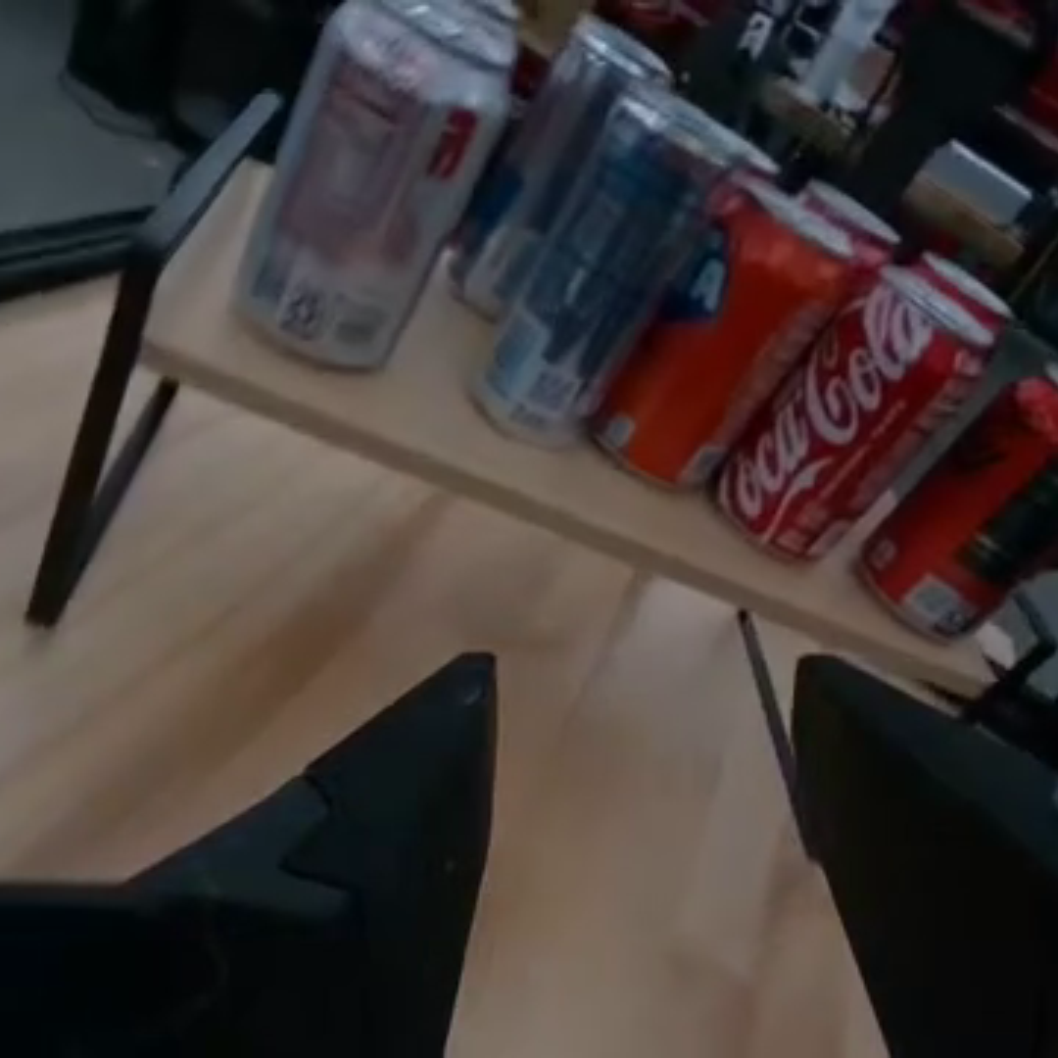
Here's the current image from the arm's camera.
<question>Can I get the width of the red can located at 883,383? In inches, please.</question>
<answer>About 2.3 in.</answer>
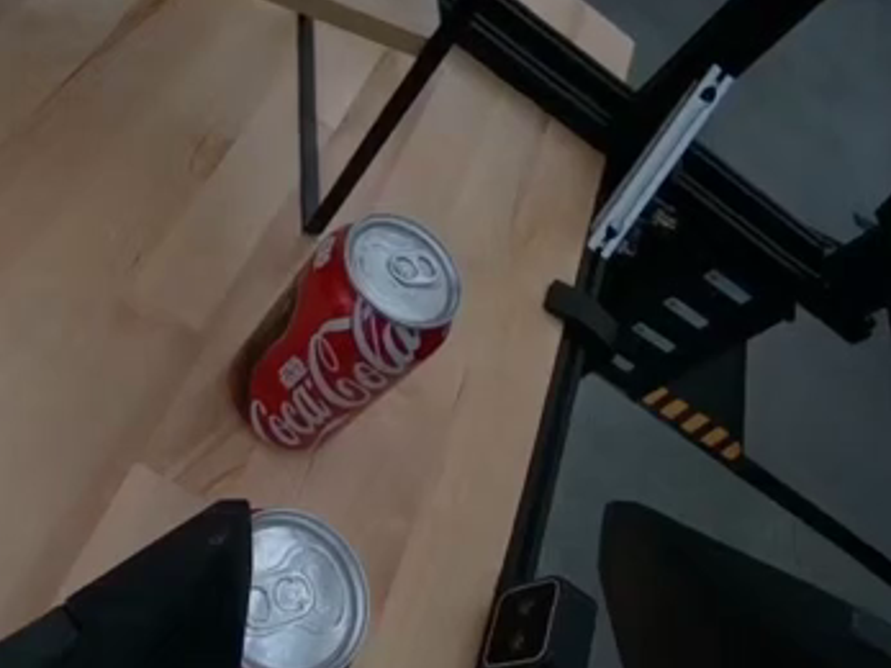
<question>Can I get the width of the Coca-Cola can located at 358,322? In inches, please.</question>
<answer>About 2.3 in.</answer>
